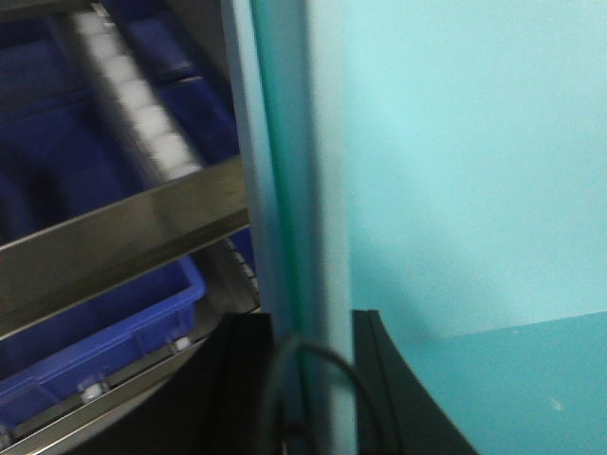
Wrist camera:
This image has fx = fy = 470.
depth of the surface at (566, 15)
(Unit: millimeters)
188 mm.
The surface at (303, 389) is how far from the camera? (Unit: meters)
0.084 m.
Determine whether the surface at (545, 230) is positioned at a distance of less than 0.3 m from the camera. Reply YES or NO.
YES.
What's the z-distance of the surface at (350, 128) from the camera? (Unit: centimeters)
15.7 cm.
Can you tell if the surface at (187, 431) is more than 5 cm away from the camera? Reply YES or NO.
YES.
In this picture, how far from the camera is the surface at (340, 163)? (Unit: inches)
3.1 in.
